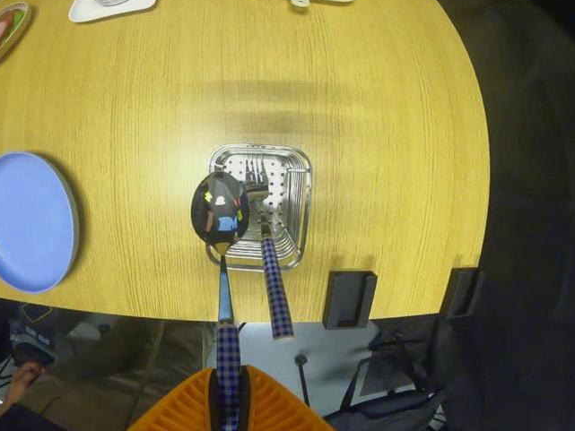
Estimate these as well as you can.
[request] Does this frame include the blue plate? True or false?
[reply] true
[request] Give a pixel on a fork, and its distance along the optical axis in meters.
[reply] (270, 262), 0.211 m
